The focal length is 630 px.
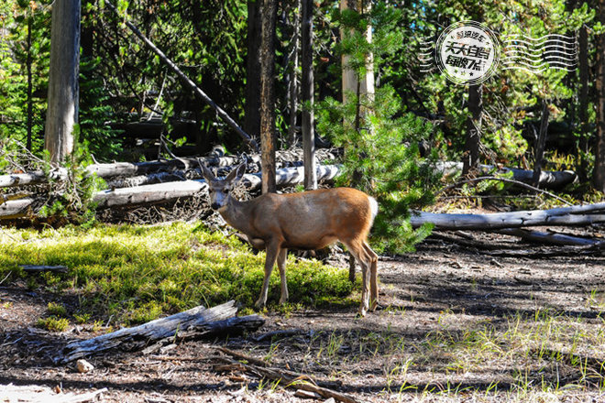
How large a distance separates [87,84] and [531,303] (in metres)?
9.41

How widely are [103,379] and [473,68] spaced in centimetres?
1126

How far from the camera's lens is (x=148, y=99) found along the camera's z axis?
22766mm

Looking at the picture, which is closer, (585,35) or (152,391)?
(152,391)

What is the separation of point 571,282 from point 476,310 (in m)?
2.61

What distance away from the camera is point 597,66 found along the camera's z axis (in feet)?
57.0

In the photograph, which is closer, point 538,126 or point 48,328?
point 48,328

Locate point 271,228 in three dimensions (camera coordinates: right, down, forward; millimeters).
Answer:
(-384, 338, 7883)

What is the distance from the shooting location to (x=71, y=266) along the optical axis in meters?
8.34

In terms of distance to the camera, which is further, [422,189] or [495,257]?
[495,257]

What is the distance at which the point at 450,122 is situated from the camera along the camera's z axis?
14648mm

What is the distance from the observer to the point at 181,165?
43.2 ft

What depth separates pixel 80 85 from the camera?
508 inches

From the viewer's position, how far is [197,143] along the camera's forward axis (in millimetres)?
17703

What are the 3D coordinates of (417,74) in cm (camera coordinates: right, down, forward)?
(325, -358, 1781)

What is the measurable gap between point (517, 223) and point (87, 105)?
8.95m

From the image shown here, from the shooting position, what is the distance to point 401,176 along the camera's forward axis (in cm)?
815

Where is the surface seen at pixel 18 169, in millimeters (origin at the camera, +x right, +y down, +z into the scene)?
(-4971, -554, 11055)

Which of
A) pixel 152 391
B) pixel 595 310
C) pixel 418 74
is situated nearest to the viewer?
pixel 152 391

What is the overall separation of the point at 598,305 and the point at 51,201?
844 centimetres

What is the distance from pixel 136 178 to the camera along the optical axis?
11719 mm

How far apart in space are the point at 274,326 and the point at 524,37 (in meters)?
9.27

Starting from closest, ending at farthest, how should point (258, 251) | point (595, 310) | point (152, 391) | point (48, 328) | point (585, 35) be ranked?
point (152, 391)
point (48, 328)
point (595, 310)
point (258, 251)
point (585, 35)
